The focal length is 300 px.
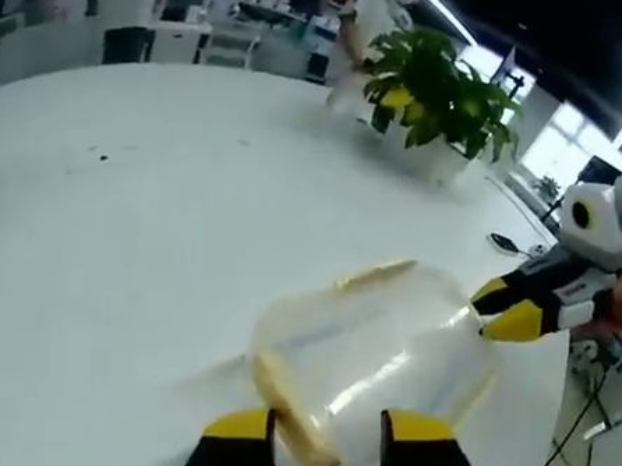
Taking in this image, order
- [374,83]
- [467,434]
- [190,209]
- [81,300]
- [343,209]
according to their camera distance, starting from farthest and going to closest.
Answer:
[374,83], [343,209], [190,209], [467,434], [81,300]

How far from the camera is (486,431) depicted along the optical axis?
0.201 meters

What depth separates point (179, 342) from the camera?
0.177 metres

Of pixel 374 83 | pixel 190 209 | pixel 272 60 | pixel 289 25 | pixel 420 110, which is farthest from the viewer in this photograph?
pixel 289 25

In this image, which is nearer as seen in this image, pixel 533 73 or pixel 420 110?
pixel 420 110

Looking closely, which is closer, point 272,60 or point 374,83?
point 374,83

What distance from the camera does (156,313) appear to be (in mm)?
186

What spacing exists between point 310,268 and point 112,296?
181mm

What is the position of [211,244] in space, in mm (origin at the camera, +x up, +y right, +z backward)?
(-9, -90, -256)

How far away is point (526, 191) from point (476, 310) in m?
3.736

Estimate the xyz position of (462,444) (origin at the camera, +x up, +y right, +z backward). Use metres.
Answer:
(-0.182, 0.132, -0.184)

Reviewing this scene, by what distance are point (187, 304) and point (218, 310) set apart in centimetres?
2.4

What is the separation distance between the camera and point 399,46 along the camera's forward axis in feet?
1.701

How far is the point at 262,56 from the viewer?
239.7 centimetres

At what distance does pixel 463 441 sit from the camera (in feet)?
0.613

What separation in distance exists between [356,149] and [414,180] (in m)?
0.147

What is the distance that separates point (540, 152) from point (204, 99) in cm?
520.8

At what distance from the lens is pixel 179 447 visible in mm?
125

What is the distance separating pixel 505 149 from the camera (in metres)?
0.563

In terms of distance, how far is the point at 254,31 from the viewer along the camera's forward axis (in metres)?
2.430

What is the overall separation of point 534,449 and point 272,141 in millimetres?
584

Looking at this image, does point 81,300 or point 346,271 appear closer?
point 81,300

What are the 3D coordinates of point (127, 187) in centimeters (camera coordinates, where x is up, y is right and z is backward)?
(5.4, -19.5, -26.9)
